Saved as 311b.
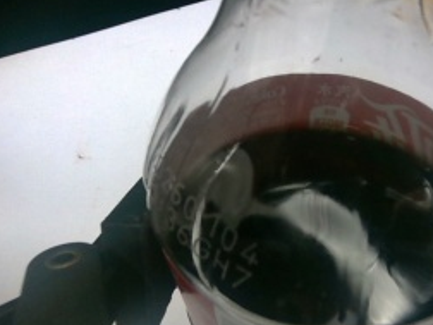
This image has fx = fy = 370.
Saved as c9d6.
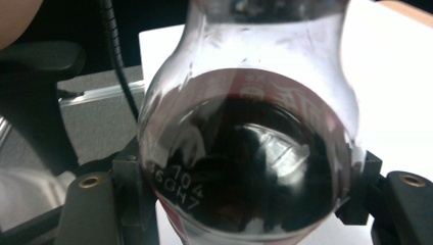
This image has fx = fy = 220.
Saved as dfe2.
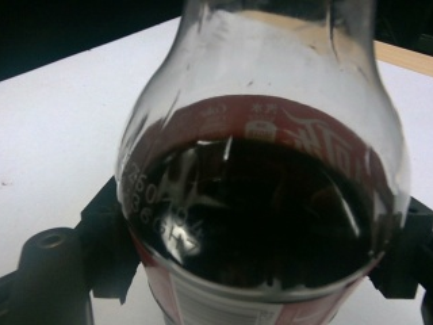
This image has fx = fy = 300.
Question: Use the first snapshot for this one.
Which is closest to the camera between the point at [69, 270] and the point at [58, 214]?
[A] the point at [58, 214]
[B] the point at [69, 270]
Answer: B

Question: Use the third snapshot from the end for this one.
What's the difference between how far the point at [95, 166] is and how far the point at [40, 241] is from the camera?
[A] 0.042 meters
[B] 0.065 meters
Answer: A

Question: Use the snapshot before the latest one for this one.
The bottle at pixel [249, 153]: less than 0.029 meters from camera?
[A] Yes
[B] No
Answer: B

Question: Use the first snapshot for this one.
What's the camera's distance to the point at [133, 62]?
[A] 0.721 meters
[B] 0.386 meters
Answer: B

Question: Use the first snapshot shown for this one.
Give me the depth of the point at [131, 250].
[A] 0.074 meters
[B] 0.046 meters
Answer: A

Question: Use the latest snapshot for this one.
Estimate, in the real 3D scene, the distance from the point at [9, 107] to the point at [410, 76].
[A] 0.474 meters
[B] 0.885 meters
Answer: A

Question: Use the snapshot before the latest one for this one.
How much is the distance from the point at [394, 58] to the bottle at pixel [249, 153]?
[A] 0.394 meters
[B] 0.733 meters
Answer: A

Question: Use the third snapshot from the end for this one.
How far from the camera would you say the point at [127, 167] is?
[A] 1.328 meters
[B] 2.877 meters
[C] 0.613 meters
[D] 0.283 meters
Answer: D

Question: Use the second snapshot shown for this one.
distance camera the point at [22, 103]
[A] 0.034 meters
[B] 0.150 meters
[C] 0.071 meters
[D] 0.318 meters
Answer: D

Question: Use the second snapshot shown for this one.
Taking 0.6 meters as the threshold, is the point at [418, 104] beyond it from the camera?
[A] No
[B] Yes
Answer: A

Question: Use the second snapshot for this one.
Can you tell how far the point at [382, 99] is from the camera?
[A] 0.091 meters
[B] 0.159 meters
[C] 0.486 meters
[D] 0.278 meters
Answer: D

